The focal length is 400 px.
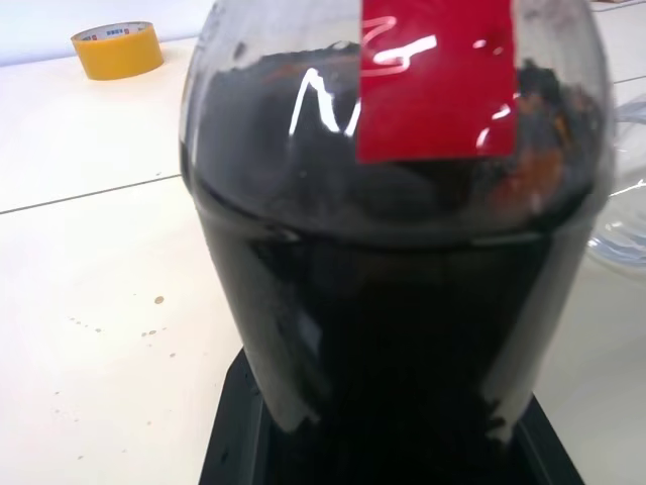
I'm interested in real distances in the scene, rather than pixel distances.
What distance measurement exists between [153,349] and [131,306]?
0.029 meters

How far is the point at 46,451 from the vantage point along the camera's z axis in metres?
0.127

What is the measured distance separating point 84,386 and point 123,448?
3.2cm

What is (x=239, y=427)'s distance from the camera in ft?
0.202

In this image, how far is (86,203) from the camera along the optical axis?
0.807 feet

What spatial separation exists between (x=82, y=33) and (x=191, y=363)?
0.455 m

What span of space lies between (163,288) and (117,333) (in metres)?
0.027

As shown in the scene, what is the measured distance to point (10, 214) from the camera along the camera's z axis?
0.798ft

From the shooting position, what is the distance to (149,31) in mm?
438

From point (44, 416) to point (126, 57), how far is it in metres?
0.409

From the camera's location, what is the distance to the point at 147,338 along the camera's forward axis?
0.158m

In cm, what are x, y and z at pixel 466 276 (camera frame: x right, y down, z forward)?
(3.7, 0.9, 10.5)

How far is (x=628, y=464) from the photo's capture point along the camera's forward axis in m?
0.111

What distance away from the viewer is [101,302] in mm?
176

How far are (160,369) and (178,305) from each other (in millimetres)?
32

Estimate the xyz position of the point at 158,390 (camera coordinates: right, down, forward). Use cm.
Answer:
(-5.8, 5.2, 13.9)

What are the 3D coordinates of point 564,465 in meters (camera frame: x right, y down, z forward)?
(0.038, 0.036, 0.063)

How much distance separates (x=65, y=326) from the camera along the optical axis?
166 millimetres
